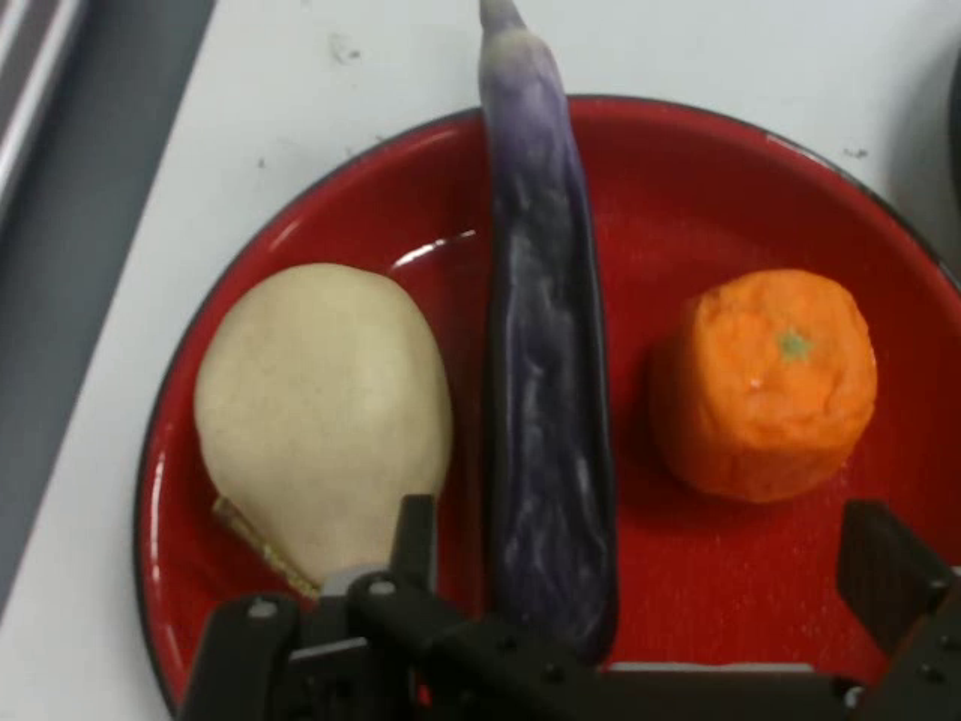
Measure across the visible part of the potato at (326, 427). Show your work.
Actual size ~ 7.0 cm
Opposite edges: (201, 455), (449, 400)
Size in pixels = sqrt((449 - 201)**2 + (455 - 400)**2) = 254 px
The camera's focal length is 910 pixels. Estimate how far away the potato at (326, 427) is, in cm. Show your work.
Depth = focal length * actual size / size in pixels = 910 * 7.0 / 254 = 25.1 cm
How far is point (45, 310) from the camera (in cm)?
35.8
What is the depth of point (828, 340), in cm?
23.8
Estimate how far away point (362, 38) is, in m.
0.349
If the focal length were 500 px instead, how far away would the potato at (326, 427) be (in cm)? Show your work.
Depth = focal length * actual size / size in pixels = 500 * 7.0 / 254 = 13.8 cm
